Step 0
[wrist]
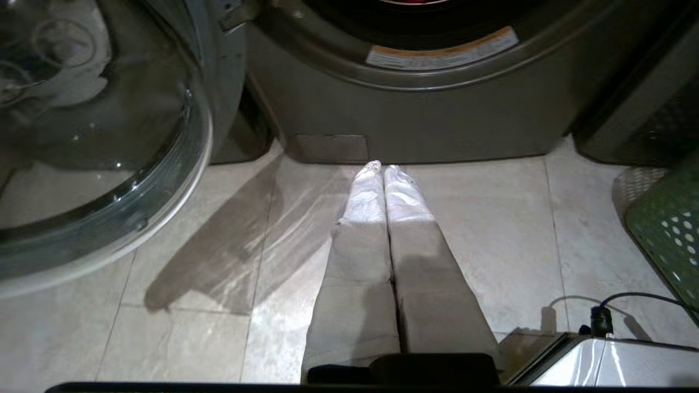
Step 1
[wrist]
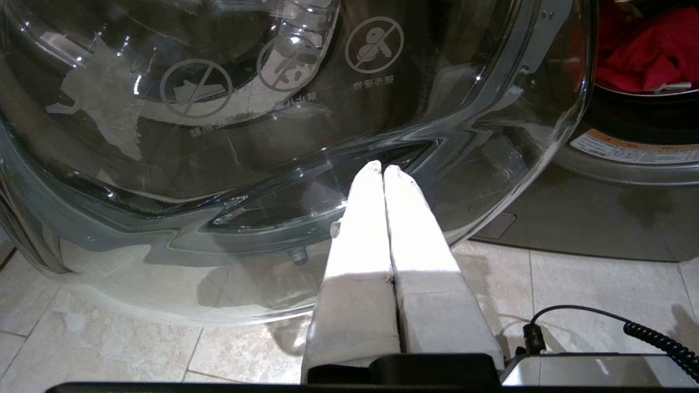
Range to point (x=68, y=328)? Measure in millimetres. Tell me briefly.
768 millimetres or so.

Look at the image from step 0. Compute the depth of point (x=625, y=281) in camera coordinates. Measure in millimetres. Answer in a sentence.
I'd say 713 millimetres.

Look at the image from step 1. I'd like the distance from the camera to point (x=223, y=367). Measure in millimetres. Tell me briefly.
About 708 millimetres from the camera.

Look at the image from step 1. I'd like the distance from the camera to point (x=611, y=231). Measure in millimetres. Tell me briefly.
Looks like 678 millimetres.

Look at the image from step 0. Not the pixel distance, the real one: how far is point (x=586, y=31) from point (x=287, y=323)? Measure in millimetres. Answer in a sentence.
My estimate is 744 millimetres.

